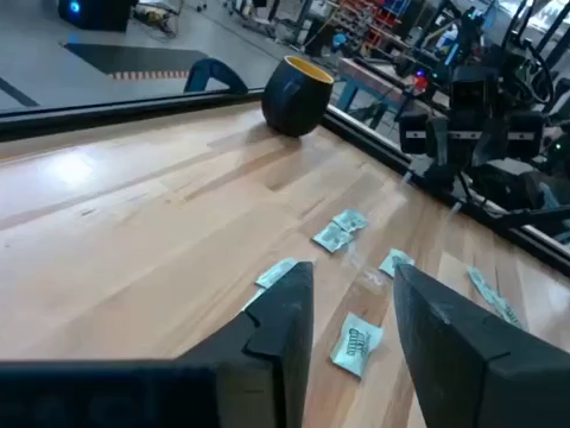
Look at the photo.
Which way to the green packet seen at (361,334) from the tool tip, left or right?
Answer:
right
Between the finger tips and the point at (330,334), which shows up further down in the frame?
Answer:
the point at (330,334)
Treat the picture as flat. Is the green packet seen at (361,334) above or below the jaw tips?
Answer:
below
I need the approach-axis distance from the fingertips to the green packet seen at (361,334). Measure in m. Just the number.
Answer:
0.181
